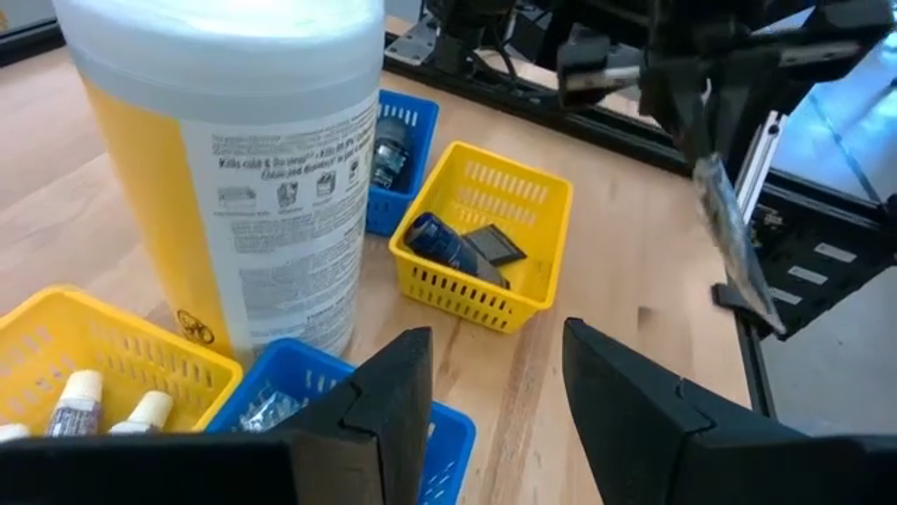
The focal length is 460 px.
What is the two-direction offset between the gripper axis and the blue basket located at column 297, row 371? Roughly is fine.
9 cm left, 8 cm down
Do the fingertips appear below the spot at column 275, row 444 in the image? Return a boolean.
False
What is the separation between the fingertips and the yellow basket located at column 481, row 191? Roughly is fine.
31 cm
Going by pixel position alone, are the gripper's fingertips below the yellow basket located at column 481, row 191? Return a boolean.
True
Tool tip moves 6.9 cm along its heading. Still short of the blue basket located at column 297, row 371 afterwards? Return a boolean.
True
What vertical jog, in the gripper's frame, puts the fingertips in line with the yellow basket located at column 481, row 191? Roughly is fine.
3 cm down
